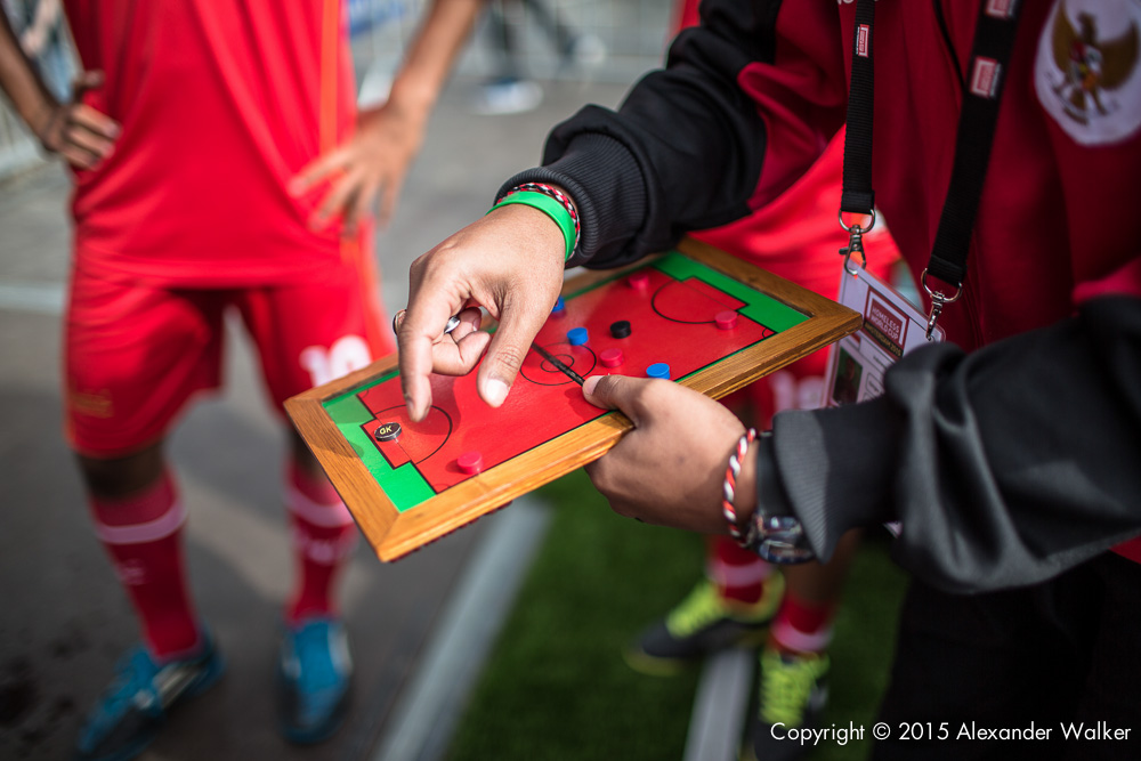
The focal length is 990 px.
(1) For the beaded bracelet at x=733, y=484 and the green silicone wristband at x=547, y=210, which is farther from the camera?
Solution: the green silicone wristband
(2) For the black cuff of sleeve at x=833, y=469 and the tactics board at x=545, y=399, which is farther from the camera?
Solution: the tactics board
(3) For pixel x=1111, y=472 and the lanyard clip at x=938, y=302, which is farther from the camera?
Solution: the lanyard clip at x=938, y=302
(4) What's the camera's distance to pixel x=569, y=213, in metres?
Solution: 0.768 m
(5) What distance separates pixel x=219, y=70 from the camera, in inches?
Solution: 41.9 in
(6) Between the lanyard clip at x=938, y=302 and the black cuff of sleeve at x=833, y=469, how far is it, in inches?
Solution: 7.0 in
